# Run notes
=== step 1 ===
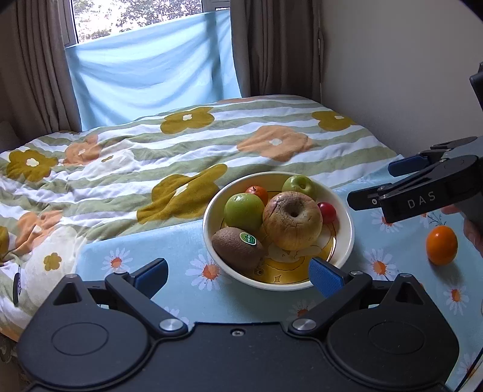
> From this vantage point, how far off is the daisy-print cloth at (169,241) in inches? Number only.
12.3
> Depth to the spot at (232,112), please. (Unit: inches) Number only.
39.9
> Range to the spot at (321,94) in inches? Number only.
50.8
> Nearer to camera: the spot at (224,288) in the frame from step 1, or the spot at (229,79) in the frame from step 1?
spot at (224,288) in the frame from step 1
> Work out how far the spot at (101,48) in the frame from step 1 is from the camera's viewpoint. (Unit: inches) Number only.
36.5
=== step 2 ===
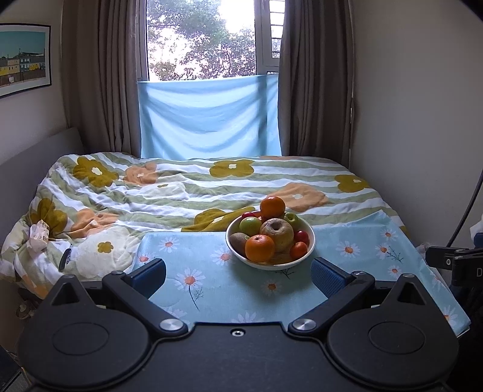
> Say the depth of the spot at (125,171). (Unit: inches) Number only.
52.5
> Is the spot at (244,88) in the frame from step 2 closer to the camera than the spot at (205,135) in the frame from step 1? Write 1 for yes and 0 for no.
0
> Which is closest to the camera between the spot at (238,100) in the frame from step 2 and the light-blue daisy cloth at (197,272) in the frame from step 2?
light-blue daisy cloth at (197,272) in the frame from step 2
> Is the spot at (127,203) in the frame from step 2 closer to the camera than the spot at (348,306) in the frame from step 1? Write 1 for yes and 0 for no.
0
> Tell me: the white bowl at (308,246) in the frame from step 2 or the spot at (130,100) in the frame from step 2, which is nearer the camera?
white bowl at (308,246) in the frame from step 2
